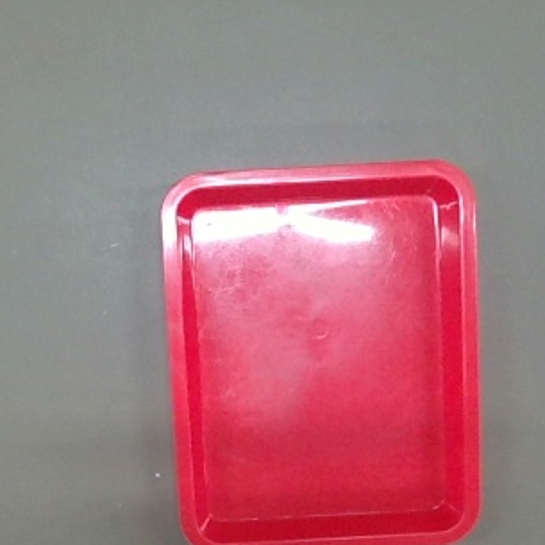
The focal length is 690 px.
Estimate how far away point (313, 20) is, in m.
0.592
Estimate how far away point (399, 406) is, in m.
0.626
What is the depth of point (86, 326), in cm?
62.2
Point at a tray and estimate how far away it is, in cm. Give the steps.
Pixel: (320, 286)
Edges: (172, 366), (476, 351)
Span in the image = sqrt((476 - 172)**2 + (366 - 351)**2) = 304 px
Real span ~ 26.2 cm
Distance from the camera = focal length * real span / span in the image = 690 * 26.2 / 304 = 59.5 cm
